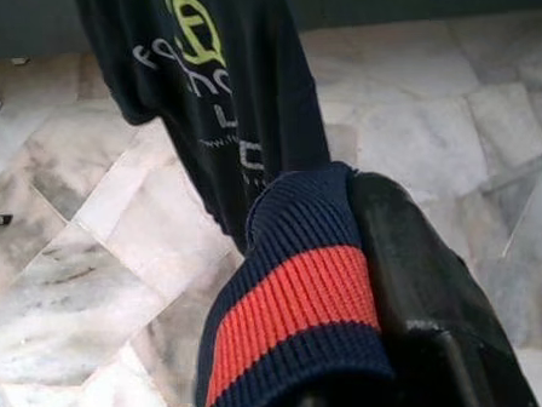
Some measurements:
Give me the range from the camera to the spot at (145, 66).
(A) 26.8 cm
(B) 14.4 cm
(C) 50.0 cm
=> C
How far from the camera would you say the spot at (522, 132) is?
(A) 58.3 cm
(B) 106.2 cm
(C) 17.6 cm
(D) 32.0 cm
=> B
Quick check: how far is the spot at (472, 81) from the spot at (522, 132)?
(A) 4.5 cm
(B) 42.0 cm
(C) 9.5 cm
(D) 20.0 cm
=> D
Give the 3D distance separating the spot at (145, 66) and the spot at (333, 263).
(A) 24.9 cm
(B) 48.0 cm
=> B
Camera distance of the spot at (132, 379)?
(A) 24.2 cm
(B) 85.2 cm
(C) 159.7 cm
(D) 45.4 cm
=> B
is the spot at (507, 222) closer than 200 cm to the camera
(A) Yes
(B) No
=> A
